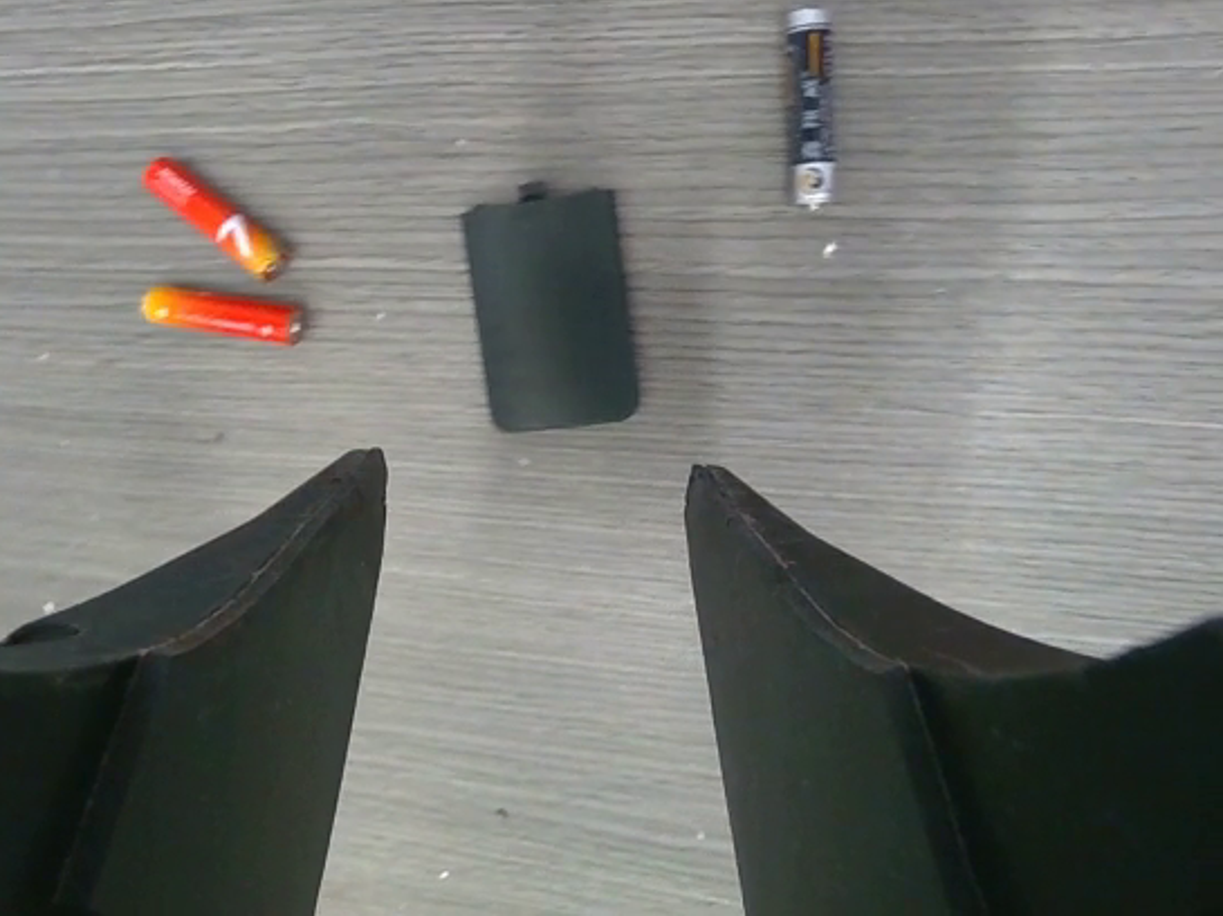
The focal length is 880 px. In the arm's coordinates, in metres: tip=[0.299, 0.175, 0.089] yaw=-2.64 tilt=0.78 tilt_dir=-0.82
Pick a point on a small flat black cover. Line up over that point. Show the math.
Small flat black cover: pixel (553, 310)
Where the gripper would land: (603, 417)
Error right in the picture ≈ -0.013 m
Error up in the picture ≈ 0.026 m
Picture right, in the arm's axes = (cos(yaw), sin(yaw)) = (cos(-2.64), sin(-2.64)) = (-0.877, -0.481)
Picture up, in the arm's axes = (-sin(yaw), cos(yaw)) = (0.481, -0.877)
Move = error right × picture right + error up × picture up = -0.013 × (-0.877, -0.481) + 0.026 × (0.481, -0.877) = (0.024, -0.017) m
Goal = tip + move = (0.299, 0.175) + (0.024, -0.017) = (0.323, 0.158) m
Length of the move = √(0.024² + (-0.017)²) = 0.029 m
Lined up before moving (within 0.02 m)? 0.029 ≥ 0.02, so no
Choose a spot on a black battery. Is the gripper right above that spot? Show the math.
Black battery: pixel (808, 104)
Where the gripper would land: (603, 417)
Error right in the picture ≈ 0.046 m
Error up in the picture ≈ 0.073 m
Picture right, in the arm's axes = (cos(yaw), sin(yaw)) = (cos(-2.64), sin(-2.64)) = (-0.877, -0.481)
Picture up, in the arm's axes = (-sin(yaw), cos(yaw)) = (0.481, -0.877)
Move = error right × picture right + error up × picture up = 0.046 × (-0.877, -0.481) + 0.073 × (0.481, -0.877) = (-0.005, -0.086) m
Goal = tip + move = (0.299, 0.175) + (-0.005, -0.086) = (0.294, 0.089) m
Length of the move = √((-0.005)² + (-0.086)²) = 0.086 m
Lined up (within 0.02 m)? 0.086 ≥ 0.02, so no
